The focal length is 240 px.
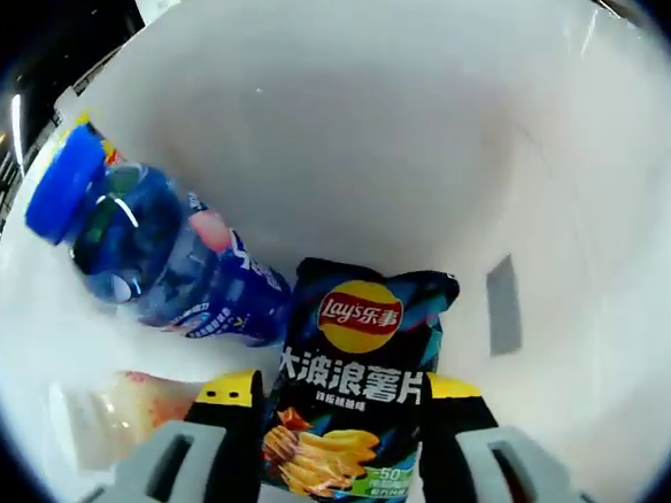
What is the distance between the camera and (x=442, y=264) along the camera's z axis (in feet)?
0.521

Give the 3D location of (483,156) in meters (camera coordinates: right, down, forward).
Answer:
(0.069, -0.046, 0.093)

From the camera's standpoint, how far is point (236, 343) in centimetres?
20.2

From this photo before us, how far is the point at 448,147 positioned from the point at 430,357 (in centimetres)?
12.1

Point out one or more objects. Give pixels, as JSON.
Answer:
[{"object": "pale pink bottle", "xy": [122, 413]}]

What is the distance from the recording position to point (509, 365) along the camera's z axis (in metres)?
0.082

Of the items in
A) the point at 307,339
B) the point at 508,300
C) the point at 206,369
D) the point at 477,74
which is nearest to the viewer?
the point at 477,74

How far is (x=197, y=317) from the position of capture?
9.3 centimetres

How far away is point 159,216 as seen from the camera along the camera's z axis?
6.8cm

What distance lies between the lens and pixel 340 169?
0.127 m

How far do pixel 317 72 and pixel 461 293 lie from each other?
0.527 feet

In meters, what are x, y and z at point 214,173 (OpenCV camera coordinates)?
(-0.085, -0.054, 0.148)

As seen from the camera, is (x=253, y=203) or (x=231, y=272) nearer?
(x=231, y=272)

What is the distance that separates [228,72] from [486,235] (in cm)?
16.6

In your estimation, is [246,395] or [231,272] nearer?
[246,395]

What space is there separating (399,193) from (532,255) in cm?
7.8

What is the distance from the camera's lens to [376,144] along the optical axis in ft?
0.358

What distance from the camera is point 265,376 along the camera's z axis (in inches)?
7.28
